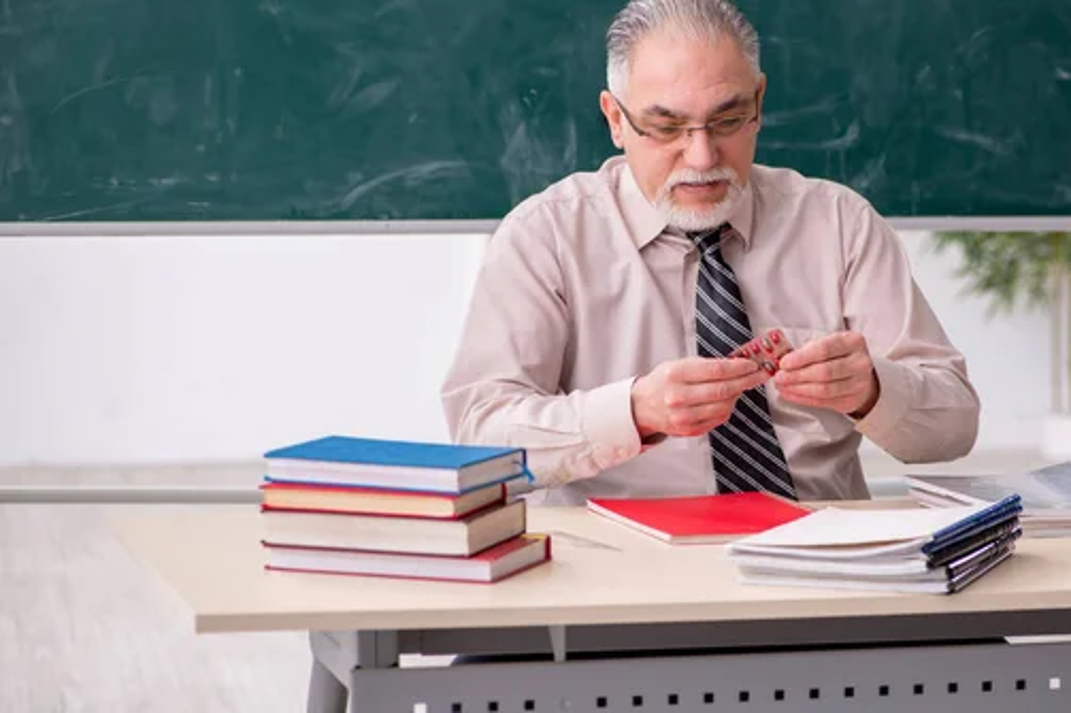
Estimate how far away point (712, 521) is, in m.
2.092
